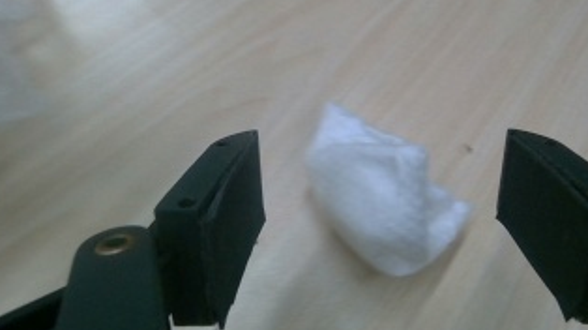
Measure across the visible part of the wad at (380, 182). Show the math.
Actual size ≈ 4.1 cm
Edge pixels: (332, 223), (422, 148)
Size in the image = sqrt((422 - 332)^2 + (223 - 148)^2) = 117 px
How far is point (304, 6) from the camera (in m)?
0.23
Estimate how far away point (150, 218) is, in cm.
15.7
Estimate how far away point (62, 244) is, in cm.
14.9
